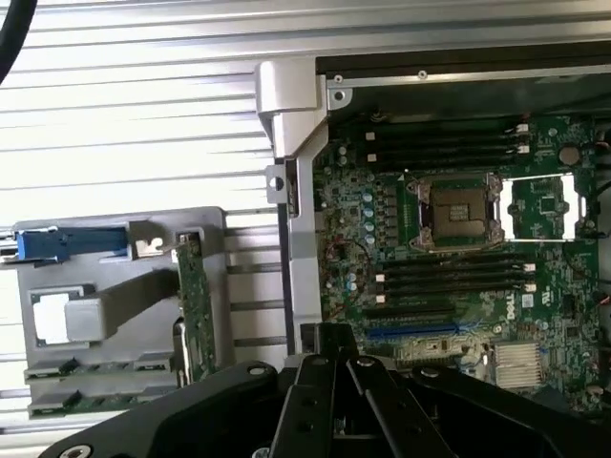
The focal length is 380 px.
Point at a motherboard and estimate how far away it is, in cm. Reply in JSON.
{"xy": [456, 229], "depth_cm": 37.2}
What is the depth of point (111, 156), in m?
0.393
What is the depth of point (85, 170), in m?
0.393
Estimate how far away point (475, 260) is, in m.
0.372
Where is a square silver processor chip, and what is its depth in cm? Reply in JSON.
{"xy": [459, 204], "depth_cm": 37.2}
